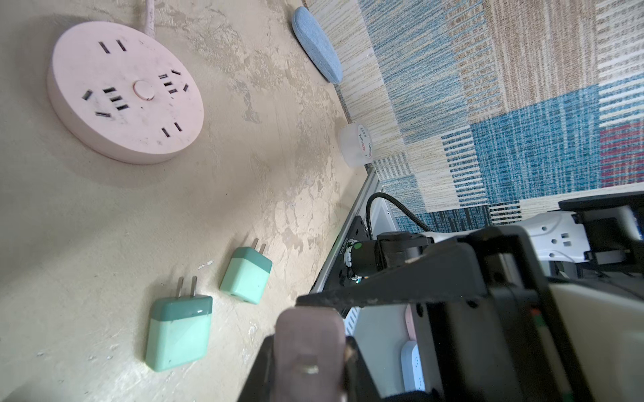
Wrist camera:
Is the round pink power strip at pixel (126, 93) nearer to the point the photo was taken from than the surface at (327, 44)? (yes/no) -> Yes
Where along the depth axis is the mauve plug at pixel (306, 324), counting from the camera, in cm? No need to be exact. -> It's roughly 8 centimeters from the lens.
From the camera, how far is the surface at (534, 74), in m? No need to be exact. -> About 0.43 meters.
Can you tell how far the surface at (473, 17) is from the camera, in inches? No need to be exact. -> 17 inches.
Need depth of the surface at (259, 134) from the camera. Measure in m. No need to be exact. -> Roughly 0.32 meters.
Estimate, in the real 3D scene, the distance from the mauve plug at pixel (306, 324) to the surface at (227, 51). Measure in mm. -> Best guess: 330 millimeters.
